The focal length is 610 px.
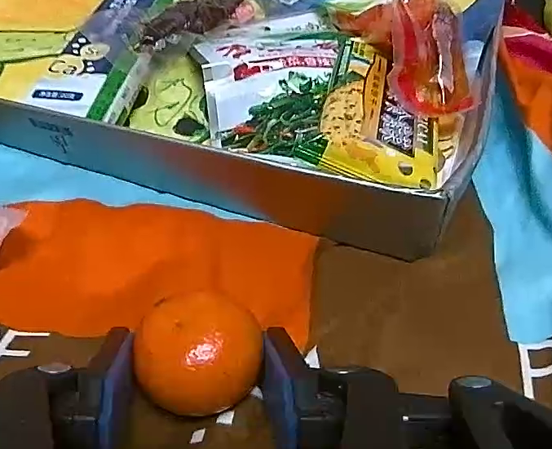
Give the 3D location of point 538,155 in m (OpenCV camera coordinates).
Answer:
(0.109, -0.027, 0.234)

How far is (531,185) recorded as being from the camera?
0.777ft

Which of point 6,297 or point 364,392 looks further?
point 6,297

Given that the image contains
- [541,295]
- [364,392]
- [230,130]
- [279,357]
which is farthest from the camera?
[230,130]

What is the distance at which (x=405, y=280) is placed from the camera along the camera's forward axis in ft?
0.687

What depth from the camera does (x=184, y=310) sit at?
0.448 feet

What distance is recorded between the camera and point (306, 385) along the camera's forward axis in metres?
0.109

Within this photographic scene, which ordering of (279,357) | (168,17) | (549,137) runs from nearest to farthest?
(279,357)
(549,137)
(168,17)

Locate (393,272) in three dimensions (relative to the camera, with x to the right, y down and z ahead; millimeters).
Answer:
(42, 17, 215)

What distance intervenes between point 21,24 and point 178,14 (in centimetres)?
12.8

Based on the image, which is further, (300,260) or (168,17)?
(168,17)

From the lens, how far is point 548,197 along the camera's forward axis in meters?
0.226

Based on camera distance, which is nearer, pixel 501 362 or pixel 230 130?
pixel 501 362

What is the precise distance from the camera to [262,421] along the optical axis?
0.152 meters

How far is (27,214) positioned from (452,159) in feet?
0.570

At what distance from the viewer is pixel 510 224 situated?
23.5 centimetres

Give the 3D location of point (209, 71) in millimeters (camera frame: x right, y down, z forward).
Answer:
(-30, -72, 280)

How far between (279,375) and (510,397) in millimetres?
48

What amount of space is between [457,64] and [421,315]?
0.455ft

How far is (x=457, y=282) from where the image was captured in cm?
20.8

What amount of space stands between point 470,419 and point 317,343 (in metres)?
0.106

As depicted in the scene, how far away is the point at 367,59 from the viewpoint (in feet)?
0.907
